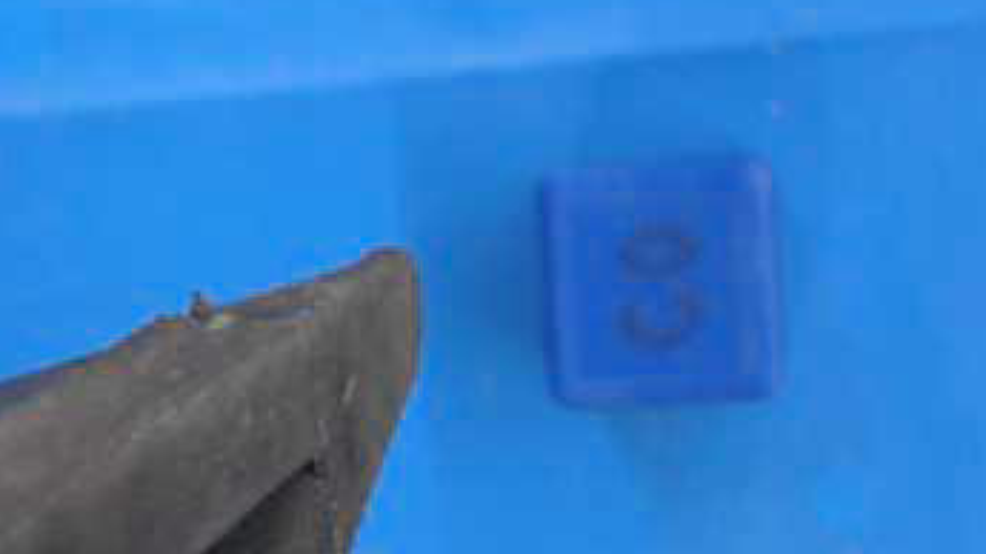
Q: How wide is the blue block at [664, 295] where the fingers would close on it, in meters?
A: 0.039 meters
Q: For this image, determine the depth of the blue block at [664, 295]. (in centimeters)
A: 30.8 centimeters
